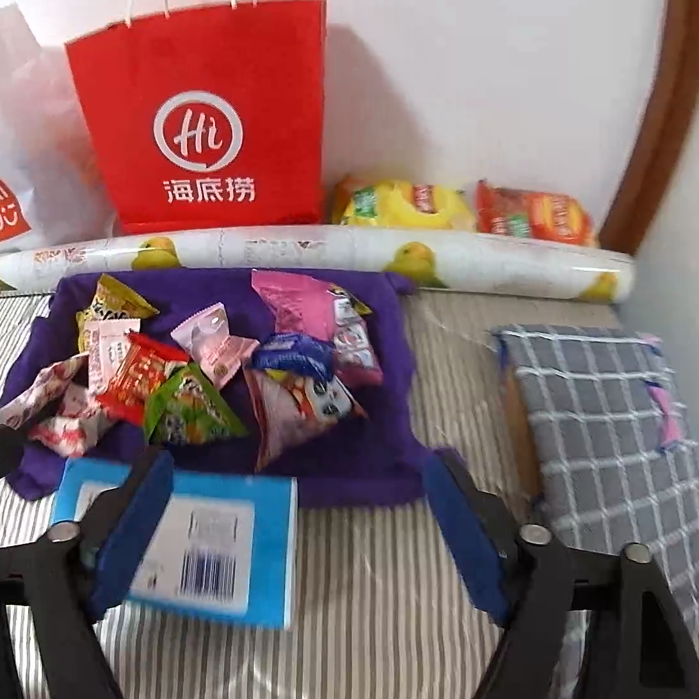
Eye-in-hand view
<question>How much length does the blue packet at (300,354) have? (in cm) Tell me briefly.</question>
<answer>Lengthwise, the blue packet at (300,354) comes in at around 5.4 cm.</answer>
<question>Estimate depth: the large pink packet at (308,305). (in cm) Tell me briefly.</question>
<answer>Measured from the camera, the large pink packet at (308,305) is 30.1 cm away.</answer>
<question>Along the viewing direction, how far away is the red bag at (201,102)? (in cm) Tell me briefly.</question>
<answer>The z-distance from the camera to the red bag at (201,102) is 28.3 cm.</answer>
